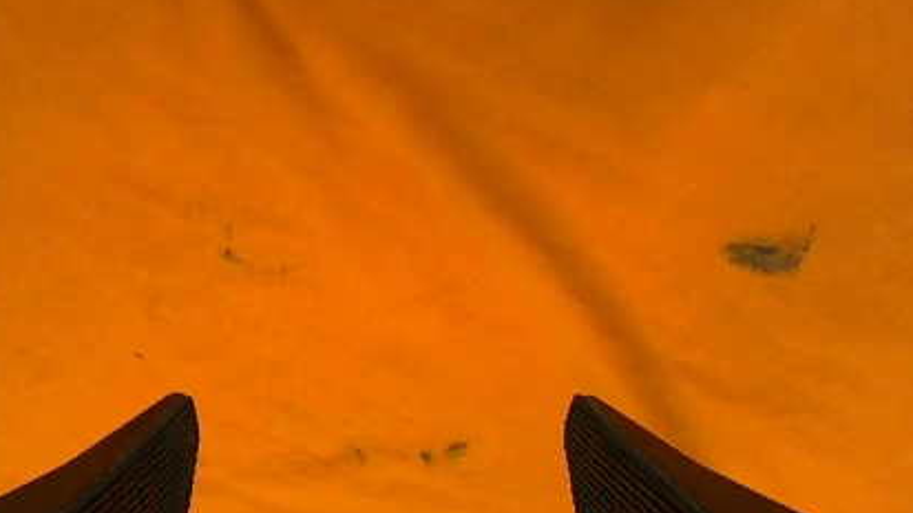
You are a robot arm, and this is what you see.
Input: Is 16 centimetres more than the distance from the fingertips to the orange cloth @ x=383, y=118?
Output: Yep
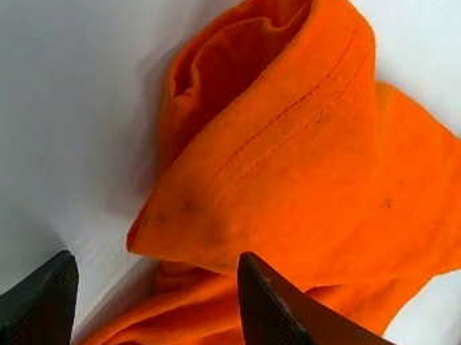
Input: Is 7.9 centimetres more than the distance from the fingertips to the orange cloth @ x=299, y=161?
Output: Yep
